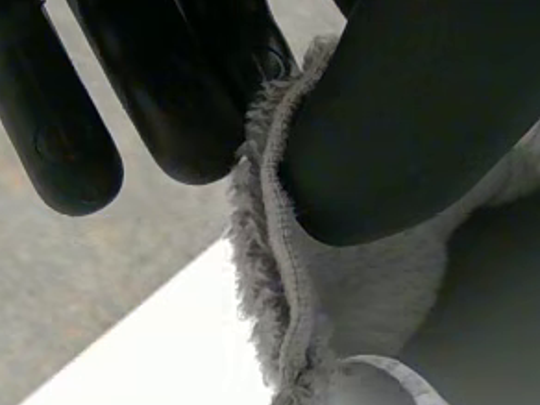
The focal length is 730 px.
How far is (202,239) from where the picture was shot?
646mm

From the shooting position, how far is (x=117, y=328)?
61.5 centimetres

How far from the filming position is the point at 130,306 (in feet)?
2.078

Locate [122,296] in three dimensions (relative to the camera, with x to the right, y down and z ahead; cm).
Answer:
(-12.7, 8.1, 63.2)

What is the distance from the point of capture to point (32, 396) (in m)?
0.611

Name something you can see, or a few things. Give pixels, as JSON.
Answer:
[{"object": "towel", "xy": [309, 278]}]

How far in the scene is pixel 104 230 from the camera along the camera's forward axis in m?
0.622

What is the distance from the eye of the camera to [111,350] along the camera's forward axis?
0.583 metres

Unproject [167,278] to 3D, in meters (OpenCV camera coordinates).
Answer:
(-0.090, 0.066, 0.640)

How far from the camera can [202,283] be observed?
57.7 centimetres

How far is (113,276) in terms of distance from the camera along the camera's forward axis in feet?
2.060
